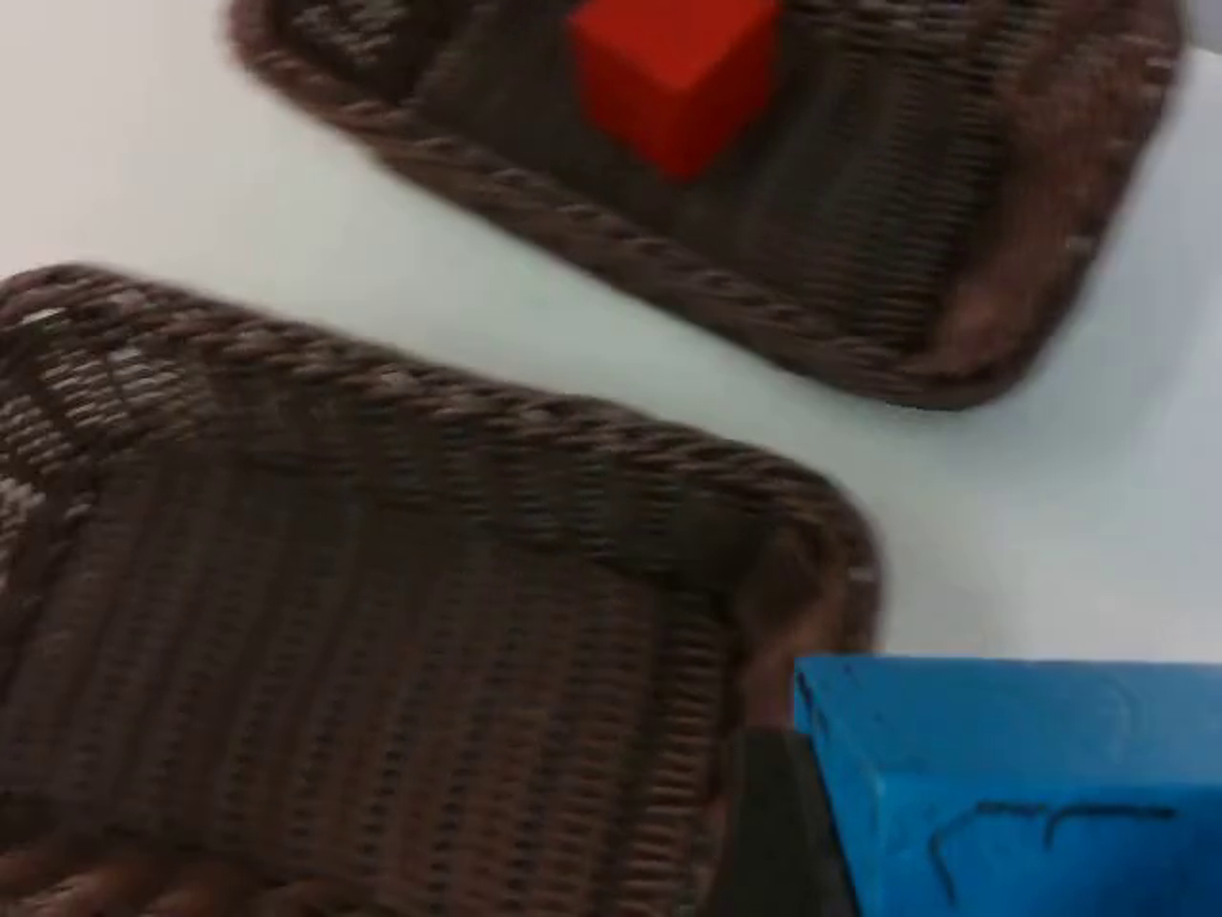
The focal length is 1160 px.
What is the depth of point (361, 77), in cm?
44.0
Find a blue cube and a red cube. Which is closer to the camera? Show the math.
Blue cube: at (999, 788), depth ≈ 8.4 cm
Red cube: at (676, 75), depth ≈ 38.2 cm
Compare the depths: 8.4 < 38.2
Closer to the camera: blue cube
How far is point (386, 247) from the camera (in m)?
0.45
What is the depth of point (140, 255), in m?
0.45
